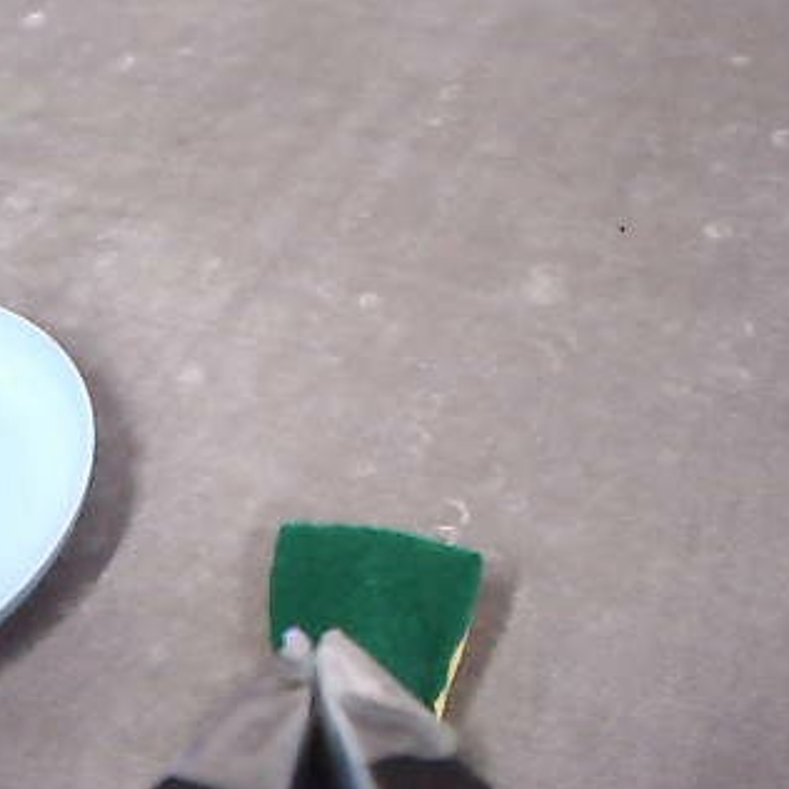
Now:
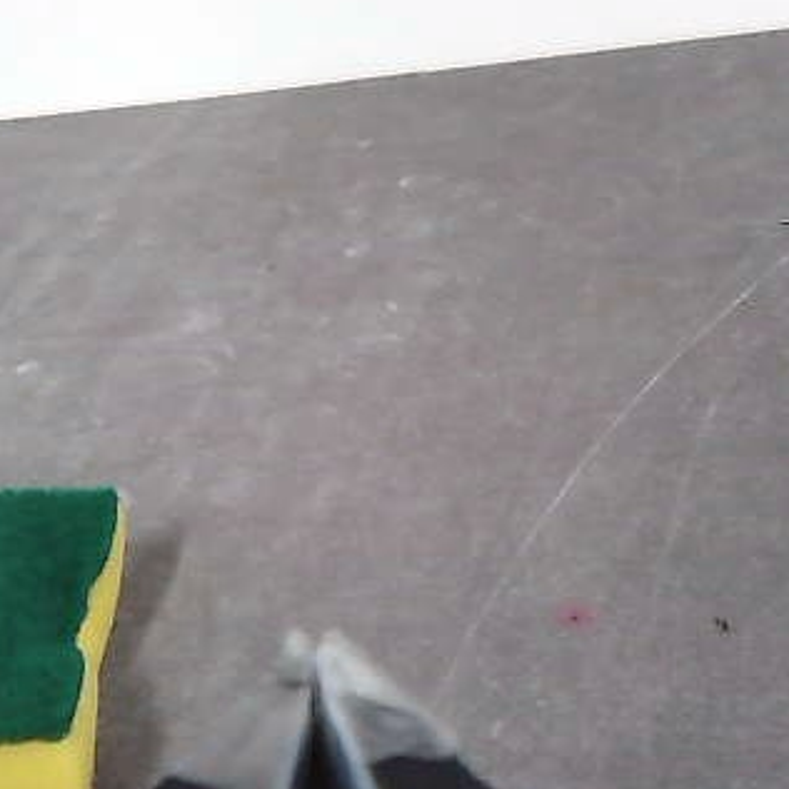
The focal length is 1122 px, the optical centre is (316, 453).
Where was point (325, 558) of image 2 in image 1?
[654, 650]
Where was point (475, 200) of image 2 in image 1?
out of view
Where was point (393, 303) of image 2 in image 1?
[750, 325]
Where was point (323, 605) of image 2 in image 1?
[647, 710]
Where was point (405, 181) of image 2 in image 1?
[780, 136]
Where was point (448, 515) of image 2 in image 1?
[779, 637]
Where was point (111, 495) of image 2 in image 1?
[474, 559]
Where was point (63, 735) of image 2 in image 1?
out of view
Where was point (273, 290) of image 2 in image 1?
[623, 266]
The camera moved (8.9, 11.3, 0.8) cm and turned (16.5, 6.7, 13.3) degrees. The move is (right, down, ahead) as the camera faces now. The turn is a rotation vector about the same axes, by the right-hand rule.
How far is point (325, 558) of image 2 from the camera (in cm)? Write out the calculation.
Same point in image 1: (654, 650)
Lens distortion: small
Without the rotation = (654, 650) rotated by (-16.5, -6.7, -13.3) degrees = (615, 919)
Parallax in y = 919 − 558 = 361 px
Pixels from centre = 919 − 453 = 466 px
Depth = (focal length × move down − pixels from centre × move ahead) / parallax = (1122 × 11.3 − 466 × 0.8) / 361 = (12678.6 − 372.8) / 361 = 12305.8 / 361 = 34.1 cm
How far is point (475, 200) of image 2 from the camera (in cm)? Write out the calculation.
Same point in image 1: out of view, so can't triangulate
Depth ≈ 54.8 cm
